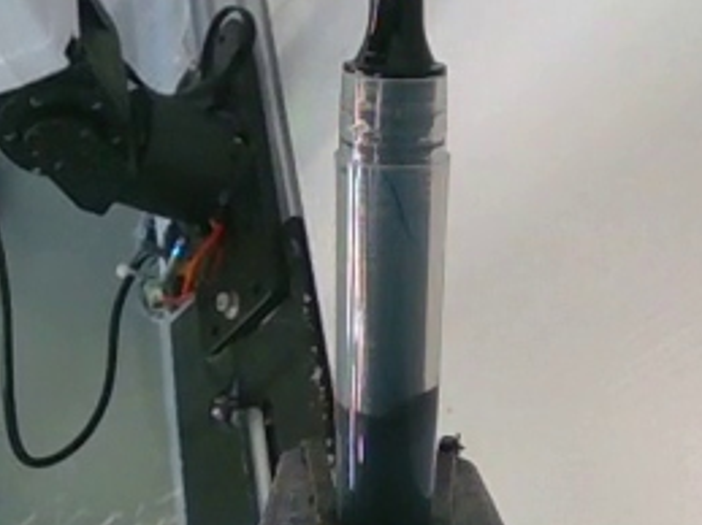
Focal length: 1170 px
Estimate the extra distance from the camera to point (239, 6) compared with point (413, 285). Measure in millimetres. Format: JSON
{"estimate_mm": 583}
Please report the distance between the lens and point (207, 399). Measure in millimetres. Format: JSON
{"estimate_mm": 613}
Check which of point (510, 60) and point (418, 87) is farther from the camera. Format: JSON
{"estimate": "point (510, 60)"}
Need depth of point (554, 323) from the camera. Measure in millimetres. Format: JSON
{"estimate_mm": 432}
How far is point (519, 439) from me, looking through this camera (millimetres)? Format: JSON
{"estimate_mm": 430}
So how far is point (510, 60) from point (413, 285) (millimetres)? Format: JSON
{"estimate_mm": 404}
